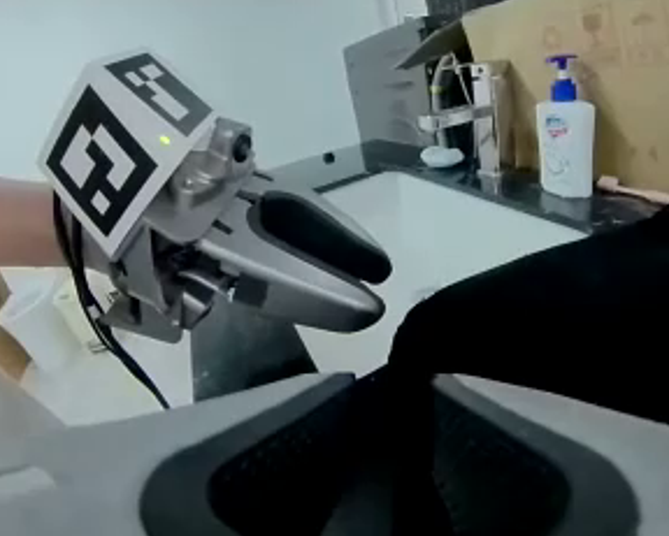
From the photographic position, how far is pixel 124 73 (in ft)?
0.473

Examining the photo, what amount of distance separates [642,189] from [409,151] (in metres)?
0.499

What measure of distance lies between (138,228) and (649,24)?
439 millimetres

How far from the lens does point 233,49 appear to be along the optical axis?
2053 mm

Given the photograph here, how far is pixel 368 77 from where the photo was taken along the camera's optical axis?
3.530ft

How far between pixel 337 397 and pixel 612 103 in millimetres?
418

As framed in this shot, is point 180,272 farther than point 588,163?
No

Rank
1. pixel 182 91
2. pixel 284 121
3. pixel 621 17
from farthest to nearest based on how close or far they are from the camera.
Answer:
pixel 284 121 → pixel 621 17 → pixel 182 91

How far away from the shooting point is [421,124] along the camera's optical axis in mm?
423

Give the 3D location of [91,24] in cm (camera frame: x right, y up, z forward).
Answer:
(-156.7, 139.8, 168.5)

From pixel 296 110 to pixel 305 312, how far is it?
2473 mm

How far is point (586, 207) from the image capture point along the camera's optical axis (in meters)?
0.336

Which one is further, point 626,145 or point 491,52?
point 491,52

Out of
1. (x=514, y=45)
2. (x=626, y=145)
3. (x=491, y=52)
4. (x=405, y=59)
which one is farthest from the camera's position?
(x=405, y=59)

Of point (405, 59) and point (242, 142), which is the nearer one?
point (242, 142)

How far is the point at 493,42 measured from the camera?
1.319 feet

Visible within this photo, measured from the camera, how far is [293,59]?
220.8 cm

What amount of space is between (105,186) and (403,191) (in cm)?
57.7

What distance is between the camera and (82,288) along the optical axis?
0.682 feet

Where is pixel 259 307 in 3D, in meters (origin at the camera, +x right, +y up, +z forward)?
(-0.040, -0.021, 0.190)

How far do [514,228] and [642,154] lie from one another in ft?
0.591

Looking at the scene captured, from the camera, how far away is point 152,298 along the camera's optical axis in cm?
18.3

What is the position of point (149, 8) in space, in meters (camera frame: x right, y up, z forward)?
(-1.230, 1.549, 1.765)
